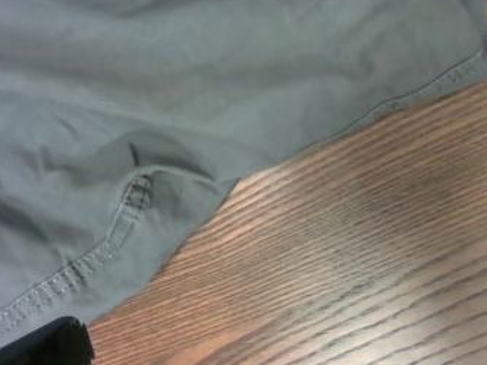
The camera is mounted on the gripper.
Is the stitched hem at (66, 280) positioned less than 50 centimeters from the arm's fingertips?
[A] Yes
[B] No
[A] Yes
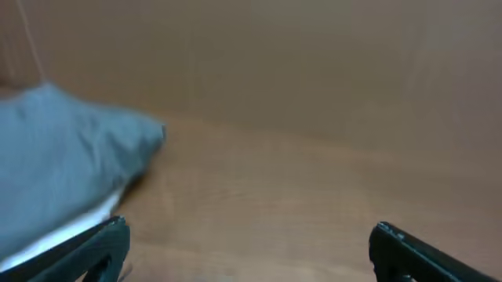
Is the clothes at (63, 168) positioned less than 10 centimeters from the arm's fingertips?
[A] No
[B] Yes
[A] No
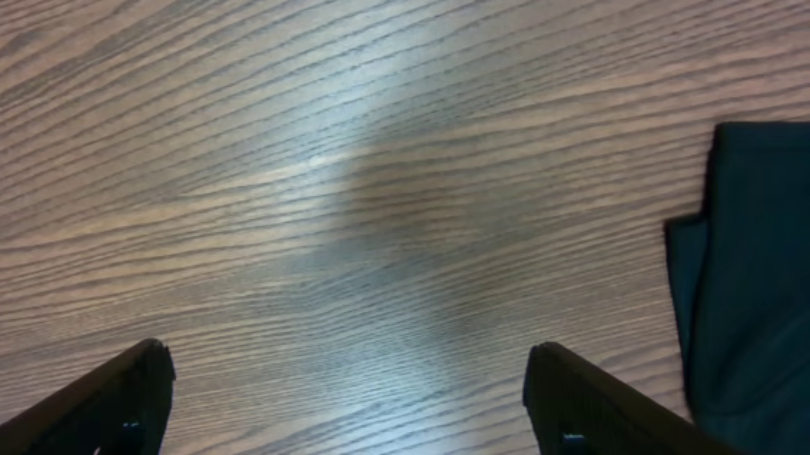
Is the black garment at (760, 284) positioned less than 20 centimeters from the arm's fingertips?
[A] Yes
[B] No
[B] No
